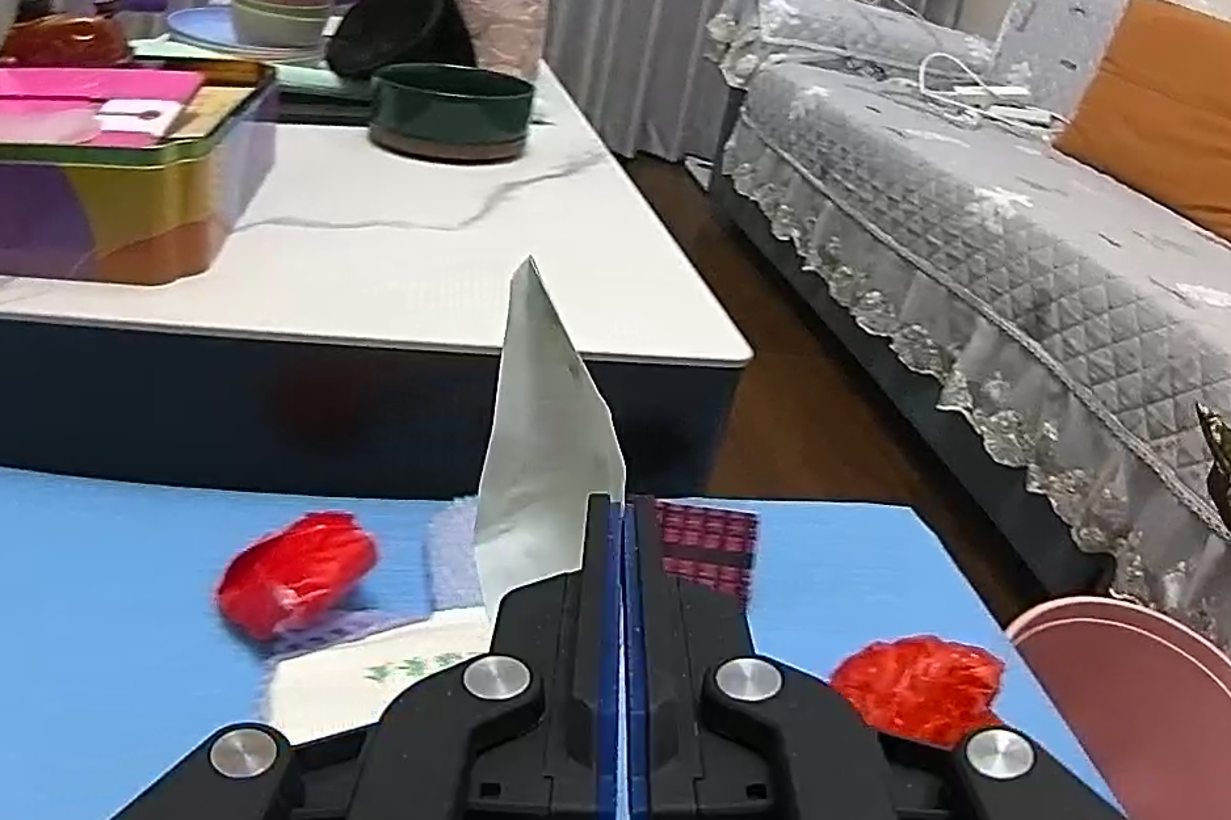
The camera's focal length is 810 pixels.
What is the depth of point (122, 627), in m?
0.290
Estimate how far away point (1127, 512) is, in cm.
68.4
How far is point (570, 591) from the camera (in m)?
0.099
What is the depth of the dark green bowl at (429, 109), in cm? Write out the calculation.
True span ≈ 13.1 cm
Edges: (373, 105), (529, 120)
Span in pixels = √((529 − 373)² + (120 − 105)²) = 157 px
Distance = focal length × true span / span in pixels = 810 × 13.1 / 157 = 67.6 cm
